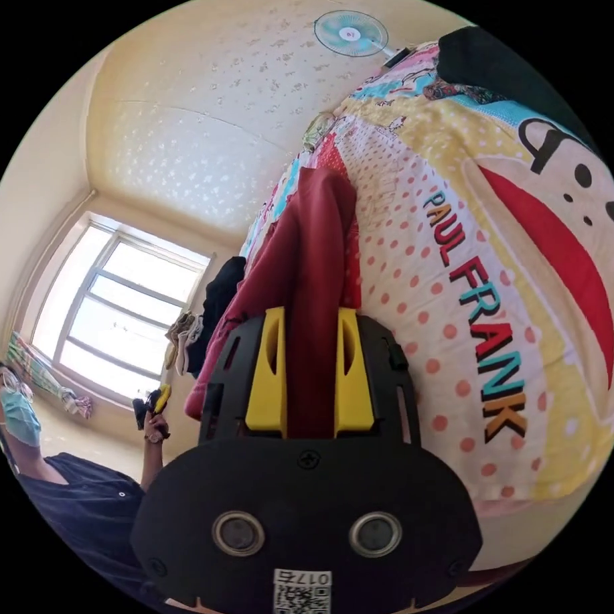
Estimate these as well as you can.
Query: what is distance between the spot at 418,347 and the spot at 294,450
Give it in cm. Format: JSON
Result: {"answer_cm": 10.3}
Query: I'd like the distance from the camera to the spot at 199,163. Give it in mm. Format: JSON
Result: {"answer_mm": 1245}
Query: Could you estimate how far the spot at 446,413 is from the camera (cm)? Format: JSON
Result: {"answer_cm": 7.7}
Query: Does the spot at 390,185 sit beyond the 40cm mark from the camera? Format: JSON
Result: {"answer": false}
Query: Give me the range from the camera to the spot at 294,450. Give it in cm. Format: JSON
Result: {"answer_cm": 4.5}
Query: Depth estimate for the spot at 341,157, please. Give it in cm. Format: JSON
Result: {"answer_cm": 38.9}
